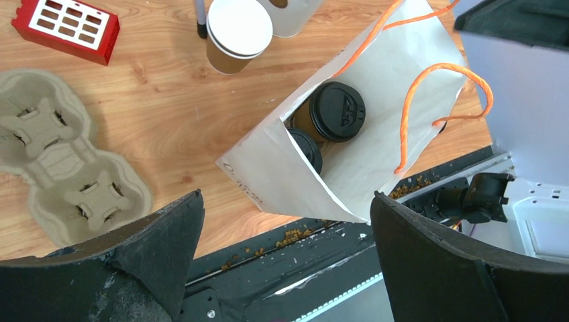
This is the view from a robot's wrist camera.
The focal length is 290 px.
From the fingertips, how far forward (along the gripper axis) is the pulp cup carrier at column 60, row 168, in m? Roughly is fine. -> 0.11 meters.
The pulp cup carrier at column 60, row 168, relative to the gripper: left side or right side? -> Left.
